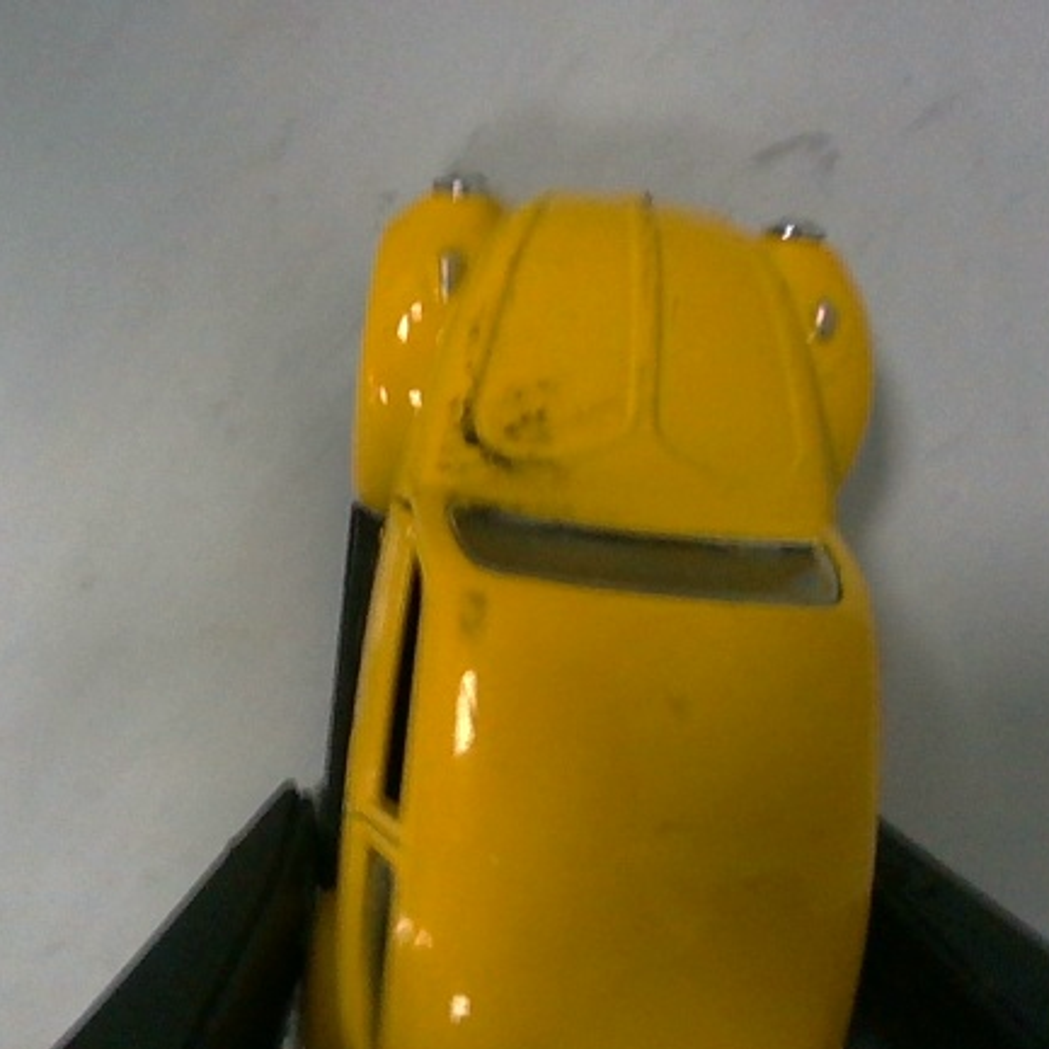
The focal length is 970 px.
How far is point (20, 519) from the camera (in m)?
0.11
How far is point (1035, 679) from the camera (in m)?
0.11
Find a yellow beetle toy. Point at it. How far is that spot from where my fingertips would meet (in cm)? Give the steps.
Where the fingertips would meet: pixel (498, 809), depth: about 10.0 cm
Yellow beetle toy: pixel (614, 677), depth: about 7.1 cm
Ahead = object depth - fingertip depth = 7.1 - 10.0 = -2.9 cm
Right of the fingertips: about 0.6 cm
Down from the fingertips: about -1.6 cm
Straight-line distance = sqrt(ahead^2 + right^2 + down^2) = sqrt((-2.9)^2 + 0.6^2 + (-1.6)^2) = 3.4 cm
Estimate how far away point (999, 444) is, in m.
0.12
